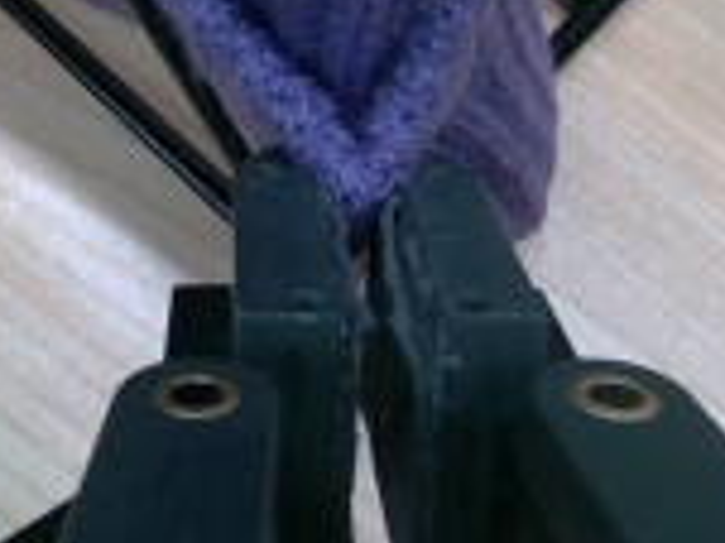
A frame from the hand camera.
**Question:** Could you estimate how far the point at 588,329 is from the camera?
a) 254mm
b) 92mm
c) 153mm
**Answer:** c

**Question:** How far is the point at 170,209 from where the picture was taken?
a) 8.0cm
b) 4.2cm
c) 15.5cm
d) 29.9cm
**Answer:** c

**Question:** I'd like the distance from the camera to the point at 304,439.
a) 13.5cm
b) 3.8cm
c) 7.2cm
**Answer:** c

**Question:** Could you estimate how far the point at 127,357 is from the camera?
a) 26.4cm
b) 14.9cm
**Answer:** b

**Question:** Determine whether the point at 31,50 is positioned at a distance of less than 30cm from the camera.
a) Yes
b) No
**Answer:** a

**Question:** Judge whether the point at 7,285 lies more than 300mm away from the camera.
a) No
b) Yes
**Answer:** a

